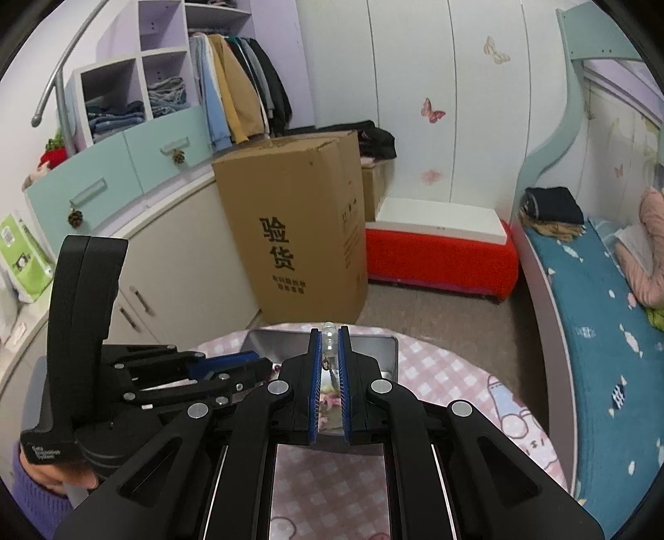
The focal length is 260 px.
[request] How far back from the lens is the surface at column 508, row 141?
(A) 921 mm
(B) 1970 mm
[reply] (A) 921 mm
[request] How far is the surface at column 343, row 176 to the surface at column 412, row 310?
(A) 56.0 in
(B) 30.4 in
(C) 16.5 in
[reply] (B) 30.4 in
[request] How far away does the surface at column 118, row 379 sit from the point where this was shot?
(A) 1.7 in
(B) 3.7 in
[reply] (B) 3.7 in
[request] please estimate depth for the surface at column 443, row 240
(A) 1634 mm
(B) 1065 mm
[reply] (B) 1065 mm
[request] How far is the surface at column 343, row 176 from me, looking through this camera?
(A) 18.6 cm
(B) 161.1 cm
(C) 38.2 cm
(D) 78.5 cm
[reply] (D) 78.5 cm
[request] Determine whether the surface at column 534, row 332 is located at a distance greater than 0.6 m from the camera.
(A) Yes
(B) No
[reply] (A) Yes
